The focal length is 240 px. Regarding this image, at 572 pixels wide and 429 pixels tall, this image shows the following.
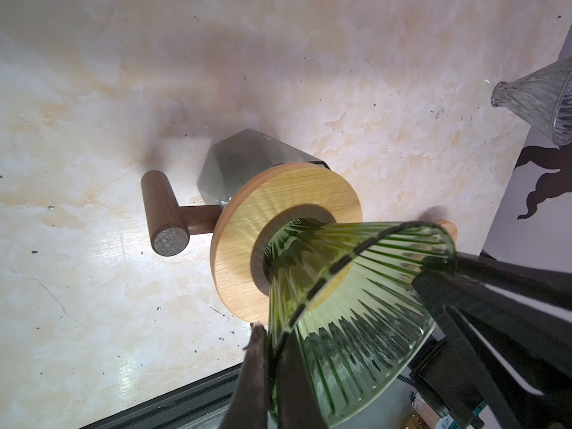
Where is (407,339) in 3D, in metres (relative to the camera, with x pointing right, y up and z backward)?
(0.065, -0.063, -0.136)

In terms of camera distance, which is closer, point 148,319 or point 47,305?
point 47,305

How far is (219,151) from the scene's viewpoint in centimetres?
20.4

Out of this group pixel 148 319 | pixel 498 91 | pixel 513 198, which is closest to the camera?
pixel 148 319

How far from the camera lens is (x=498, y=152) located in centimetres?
42.4

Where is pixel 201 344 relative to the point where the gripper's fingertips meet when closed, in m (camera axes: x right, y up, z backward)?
(-0.092, -0.095, -0.184)

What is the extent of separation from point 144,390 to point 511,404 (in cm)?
31.7

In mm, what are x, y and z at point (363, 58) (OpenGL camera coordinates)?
(76, 145, -239)

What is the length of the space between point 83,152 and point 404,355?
23.8 cm

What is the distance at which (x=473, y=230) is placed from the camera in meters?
0.487

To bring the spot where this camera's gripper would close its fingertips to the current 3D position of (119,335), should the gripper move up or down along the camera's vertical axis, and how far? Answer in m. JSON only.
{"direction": "down", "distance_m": 0.062}

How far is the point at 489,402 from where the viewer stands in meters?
0.113

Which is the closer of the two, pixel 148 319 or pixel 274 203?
pixel 274 203

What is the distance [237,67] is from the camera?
0.188 m

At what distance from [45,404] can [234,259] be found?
26.3 centimetres

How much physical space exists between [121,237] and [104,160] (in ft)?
0.204

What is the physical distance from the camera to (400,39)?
0.251 meters

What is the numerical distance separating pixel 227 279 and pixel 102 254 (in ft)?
0.450

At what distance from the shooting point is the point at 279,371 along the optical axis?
0.231 ft

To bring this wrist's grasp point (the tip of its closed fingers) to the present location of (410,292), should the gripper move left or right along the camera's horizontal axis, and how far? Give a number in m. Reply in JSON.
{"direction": "right", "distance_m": 0.073}

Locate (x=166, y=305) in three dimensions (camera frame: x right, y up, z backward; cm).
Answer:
(-12.2, -8.6, -23.8)

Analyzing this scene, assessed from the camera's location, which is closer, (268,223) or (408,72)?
(268,223)

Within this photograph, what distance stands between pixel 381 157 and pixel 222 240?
248 millimetres

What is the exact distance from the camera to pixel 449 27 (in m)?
0.275

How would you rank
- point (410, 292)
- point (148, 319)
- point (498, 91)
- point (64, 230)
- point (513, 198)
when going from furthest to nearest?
point (513, 198) > point (498, 91) > point (148, 319) > point (64, 230) > point (410, 292)

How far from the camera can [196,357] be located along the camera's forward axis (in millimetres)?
283

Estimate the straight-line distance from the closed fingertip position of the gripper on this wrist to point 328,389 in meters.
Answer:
0.059
